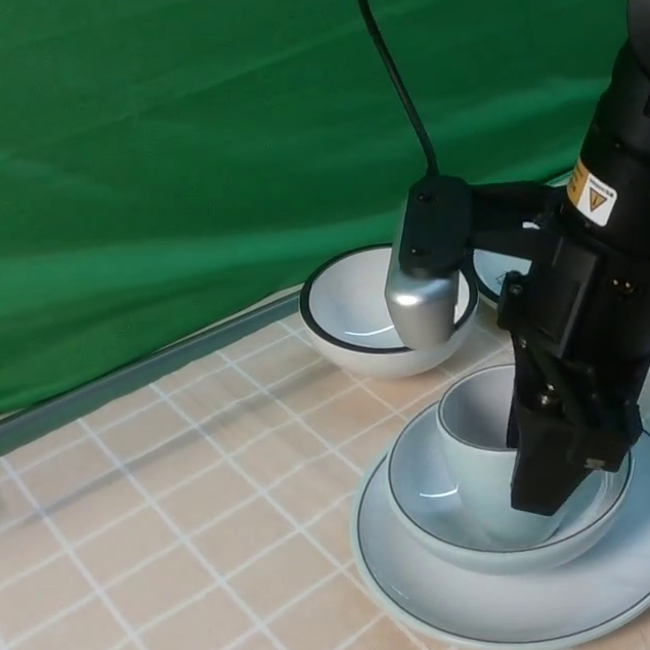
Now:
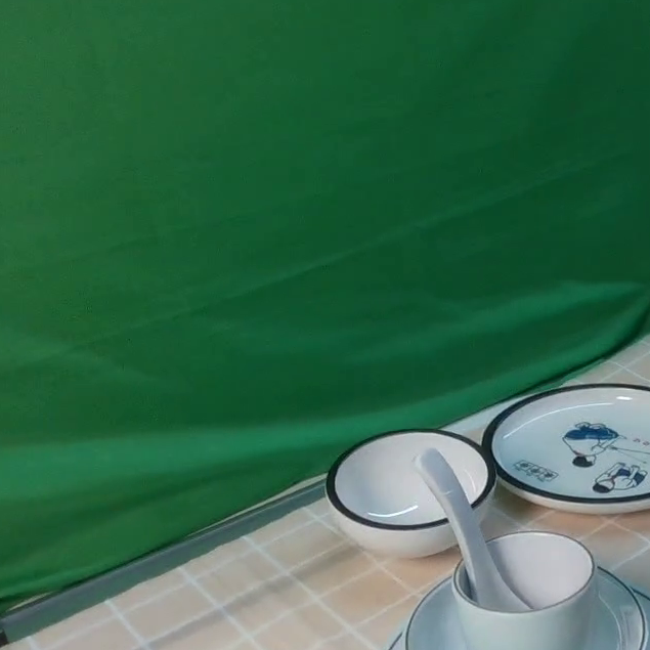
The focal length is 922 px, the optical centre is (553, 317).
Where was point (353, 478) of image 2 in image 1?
[328, 294]
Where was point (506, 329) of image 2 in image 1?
[487, 130]
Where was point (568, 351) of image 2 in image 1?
[553, 154]
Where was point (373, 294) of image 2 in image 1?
[341, 93]
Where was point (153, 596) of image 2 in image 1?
[127, 414]
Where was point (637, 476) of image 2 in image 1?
hidden
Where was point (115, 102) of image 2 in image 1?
out of view
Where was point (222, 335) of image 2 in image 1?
[177, 139]
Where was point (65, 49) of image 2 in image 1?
out of view
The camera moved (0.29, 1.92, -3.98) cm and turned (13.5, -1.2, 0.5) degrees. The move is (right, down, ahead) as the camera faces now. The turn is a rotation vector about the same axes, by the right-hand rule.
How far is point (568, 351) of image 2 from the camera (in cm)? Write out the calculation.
Match in image 1: (553, 154)
Lens distortion: small
Corrected for the turn = (553, 154) rotated by (-13.5, 1.2, -0.5) degrees = (572, 373)
Parallax in y = 373 − 351 = 22 px
Pixels from centre = 373 − 317 = 56 px
Depth = (focal length × move down − pixels from centre × move ahead) ÷ parallax = (922 × 1.92 − 56 × (-3.98)) ÷ 22 = (1770.24 − (-222.88)) ÷ 22 = 1993.12 ÷ 22 = 90.6 cm
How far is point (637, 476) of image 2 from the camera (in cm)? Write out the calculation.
Match in image 1: hidden, so can't triangulate
Depth by eye ≈ 70.6 cm
